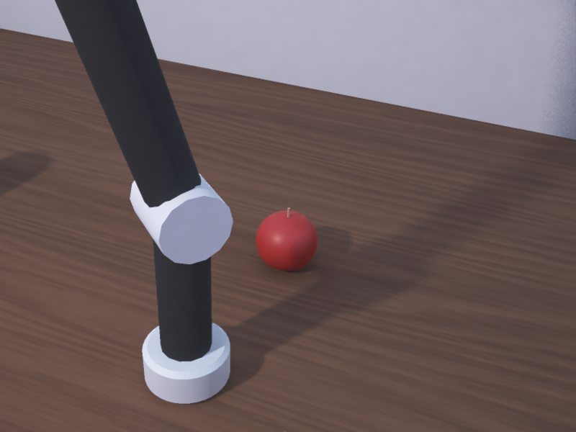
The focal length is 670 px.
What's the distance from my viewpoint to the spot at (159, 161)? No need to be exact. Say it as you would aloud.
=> sixteen inches
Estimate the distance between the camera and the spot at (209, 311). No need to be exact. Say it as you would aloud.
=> twenty inches
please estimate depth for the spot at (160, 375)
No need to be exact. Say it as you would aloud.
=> twenty inches
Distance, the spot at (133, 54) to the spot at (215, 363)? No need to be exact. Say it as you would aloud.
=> ten inches
